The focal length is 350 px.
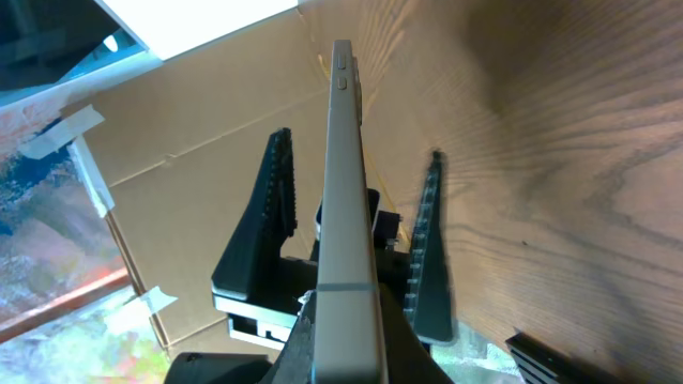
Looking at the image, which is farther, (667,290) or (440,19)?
(440,19)

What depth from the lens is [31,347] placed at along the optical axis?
2.232ft

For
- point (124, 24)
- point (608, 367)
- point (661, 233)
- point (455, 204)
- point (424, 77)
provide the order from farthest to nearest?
point (124, 24), point (455, 204), point (424, 77), point (608, 367), point (661, 233)

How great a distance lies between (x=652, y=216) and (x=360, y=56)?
0.45 metres

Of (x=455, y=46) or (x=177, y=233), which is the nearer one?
(x=455, y=46)

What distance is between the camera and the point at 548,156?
249 millimetres

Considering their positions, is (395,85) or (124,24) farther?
(124,24)

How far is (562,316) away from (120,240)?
2.544 ft

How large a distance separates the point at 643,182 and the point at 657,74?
0.06 meters

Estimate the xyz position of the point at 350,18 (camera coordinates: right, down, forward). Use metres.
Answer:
(0.014, -0.261, 0.518)

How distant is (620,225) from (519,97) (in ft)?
0.34

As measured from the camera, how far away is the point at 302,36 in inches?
31.23

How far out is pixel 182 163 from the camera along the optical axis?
741 millimetres

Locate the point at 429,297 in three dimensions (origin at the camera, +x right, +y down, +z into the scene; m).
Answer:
(0.036, 0.043, 0.142)

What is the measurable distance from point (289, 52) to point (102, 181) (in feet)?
1.62

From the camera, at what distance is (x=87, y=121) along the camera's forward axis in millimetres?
742

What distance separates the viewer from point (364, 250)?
0.08 meters

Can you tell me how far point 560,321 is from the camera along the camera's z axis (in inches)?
13.17

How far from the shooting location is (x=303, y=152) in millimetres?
760

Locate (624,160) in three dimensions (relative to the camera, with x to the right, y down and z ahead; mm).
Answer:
(158, -17, 193)

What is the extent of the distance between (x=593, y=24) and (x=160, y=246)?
2.530ft

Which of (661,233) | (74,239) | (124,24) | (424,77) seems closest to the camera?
(661,233)

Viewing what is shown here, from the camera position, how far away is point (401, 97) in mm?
462
